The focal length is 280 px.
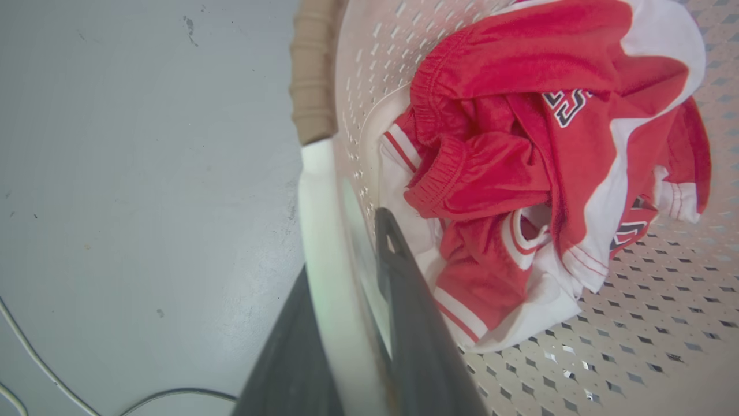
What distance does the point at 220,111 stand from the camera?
0.401 m

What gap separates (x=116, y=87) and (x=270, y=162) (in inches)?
9.40

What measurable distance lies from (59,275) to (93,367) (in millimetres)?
158

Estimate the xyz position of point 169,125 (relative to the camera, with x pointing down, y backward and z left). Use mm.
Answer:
(-104, -397, 284)

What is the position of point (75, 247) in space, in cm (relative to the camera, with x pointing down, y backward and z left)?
(7.4, -40.4, 44.0)

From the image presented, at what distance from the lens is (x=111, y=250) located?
40.9 cm

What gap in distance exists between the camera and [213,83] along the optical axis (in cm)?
39.6

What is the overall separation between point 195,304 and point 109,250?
0.489 ft

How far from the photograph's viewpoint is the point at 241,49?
0.394 m

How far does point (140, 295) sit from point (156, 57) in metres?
0.352

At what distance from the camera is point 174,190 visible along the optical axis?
407mm

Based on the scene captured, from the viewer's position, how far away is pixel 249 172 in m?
0.412

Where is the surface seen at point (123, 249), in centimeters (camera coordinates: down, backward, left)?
(7.8, -41.0, 36.6)

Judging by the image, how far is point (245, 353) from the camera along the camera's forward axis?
17.38 inches

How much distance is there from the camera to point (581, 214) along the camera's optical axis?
184mm

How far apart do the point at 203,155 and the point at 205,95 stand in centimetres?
8.6

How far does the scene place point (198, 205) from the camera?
41.2cm

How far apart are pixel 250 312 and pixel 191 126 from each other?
0.291 metres
